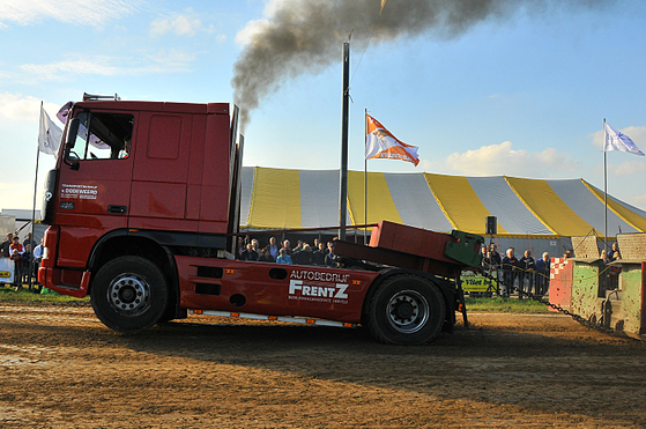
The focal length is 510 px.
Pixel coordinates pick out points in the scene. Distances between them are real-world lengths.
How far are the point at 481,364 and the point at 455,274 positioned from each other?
5.88ft

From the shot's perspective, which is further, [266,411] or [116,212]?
[116,212]

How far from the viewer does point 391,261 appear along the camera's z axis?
25.5ft

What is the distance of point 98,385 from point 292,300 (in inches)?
116

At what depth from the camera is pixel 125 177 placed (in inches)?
285

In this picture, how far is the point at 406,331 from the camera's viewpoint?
7.40 m

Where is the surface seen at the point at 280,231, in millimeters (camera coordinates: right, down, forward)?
(-664, 271, 7916)

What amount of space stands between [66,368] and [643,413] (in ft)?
18.6

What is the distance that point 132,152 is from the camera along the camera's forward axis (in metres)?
7.31

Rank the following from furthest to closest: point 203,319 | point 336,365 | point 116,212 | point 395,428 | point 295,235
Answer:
point 295,235, point 203,319, point 116,212, point 336,365, point 395,428

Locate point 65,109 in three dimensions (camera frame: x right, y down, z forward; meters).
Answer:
(-3.91, -1.59, 7.72)

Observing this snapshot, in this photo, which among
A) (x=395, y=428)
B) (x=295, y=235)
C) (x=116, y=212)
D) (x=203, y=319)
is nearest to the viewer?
(x=395, y=428)

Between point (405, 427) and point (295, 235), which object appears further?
point (295, 235)

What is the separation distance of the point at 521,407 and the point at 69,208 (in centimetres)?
626

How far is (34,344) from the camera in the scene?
6594mm

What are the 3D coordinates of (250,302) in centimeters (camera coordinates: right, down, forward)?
(-103, 125, 721)

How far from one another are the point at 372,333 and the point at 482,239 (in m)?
2.16

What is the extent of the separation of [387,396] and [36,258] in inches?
552

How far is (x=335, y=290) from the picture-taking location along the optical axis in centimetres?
725

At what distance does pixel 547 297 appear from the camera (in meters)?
12.5

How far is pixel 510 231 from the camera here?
22996mm

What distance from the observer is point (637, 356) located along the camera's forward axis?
22.9 feet

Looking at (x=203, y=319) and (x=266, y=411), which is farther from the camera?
(x=203, y=319)
